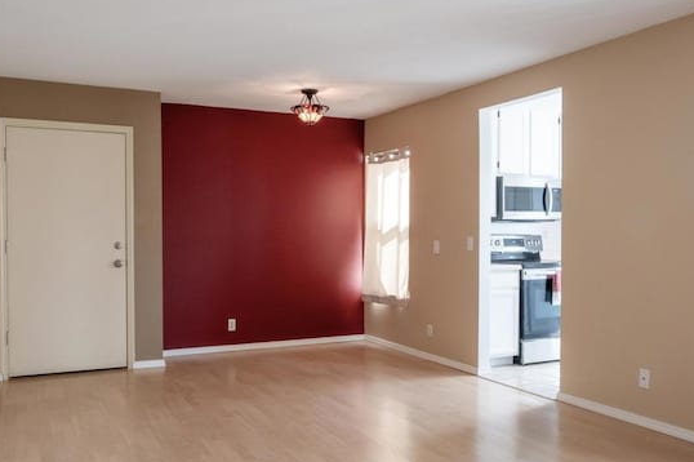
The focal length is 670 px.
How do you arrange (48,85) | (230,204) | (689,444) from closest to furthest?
(689,444)
(48,85)
(230,204)

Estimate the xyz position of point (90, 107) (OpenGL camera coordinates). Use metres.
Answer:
(-2.15, 1.03, -5.60)

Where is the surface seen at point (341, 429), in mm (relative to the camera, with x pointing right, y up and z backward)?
(-35, -1202, -4032)

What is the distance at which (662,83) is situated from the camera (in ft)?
13.2

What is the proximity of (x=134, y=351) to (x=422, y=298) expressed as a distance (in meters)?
2.66

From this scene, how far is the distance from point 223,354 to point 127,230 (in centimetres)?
158

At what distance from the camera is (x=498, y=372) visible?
567cm

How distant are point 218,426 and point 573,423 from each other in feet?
7.22

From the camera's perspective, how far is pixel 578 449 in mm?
3649

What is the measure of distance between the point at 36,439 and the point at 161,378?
159 cm

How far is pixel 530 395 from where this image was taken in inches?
192

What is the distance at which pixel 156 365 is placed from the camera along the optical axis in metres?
5.84

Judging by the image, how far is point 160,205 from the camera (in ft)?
19.3

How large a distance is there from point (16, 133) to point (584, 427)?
4734 mm

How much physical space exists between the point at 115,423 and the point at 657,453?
3159 millimetres

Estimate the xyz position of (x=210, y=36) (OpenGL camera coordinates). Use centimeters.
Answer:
(-86, 122, -423)

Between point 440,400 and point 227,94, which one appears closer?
point 440,400

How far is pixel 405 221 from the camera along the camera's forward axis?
260 inches

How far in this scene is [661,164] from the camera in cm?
402

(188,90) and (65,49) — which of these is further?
(188,90)

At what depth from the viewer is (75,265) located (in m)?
5.55

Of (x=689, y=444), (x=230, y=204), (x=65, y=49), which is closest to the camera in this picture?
(x=689, y=444)

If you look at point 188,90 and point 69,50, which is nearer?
point 69,50
